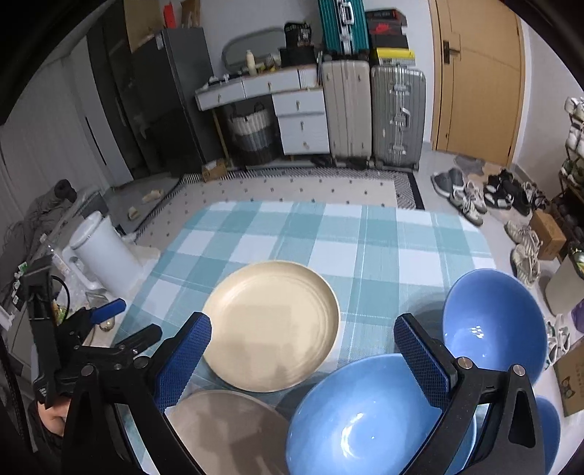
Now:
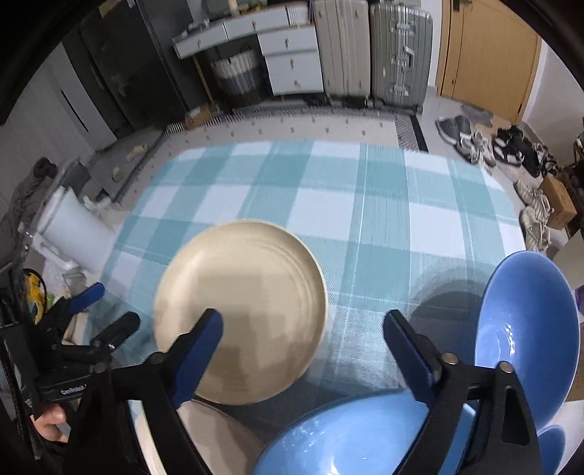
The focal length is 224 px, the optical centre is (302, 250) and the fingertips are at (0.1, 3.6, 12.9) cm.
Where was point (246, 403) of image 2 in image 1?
[270, 391]
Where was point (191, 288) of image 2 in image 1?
[231, 310]
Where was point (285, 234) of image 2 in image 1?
[309, 271]
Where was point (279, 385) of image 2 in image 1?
[297, 377]
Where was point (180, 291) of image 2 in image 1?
[221, 312]
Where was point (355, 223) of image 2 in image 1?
[358, 265]
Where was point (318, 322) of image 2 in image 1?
[332, 333]
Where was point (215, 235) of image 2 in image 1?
[252, 271]
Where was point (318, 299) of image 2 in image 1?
[333, 317]
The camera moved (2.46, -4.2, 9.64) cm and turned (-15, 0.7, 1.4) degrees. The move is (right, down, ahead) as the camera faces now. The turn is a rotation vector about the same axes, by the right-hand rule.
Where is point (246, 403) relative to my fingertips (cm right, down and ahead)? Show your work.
In image 1: (270, 391)
Lens distortion: too large to triangulate
Depth ≈ 17.9 cm
Right of the camera ≈ -5.6 cm
Down from the camera ≈ 15.1 cm
Offset = (right, down, depth) - fingertips = (-5.6, 15.1, 17.9) - (0.1, 3.6, 12.9) = (-5.7, 11.5, 5.0) cm
Between the fingers? no
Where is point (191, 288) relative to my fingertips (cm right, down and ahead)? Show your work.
In image 1: (231, 310)
Lens distortion: too large to triangulate
Depth ≈ 27.0 cm
Right of the camera ≈ -15.0 cm
Down from the camera ≈ 5.1 cm
Offset = (right, down, depth) - fingertips = (-15.0, 5.1, 27.0) - (0.1, 3.6, 12.9) = (-15.1, 1.5, 14.1) cm
Between the fingers? no
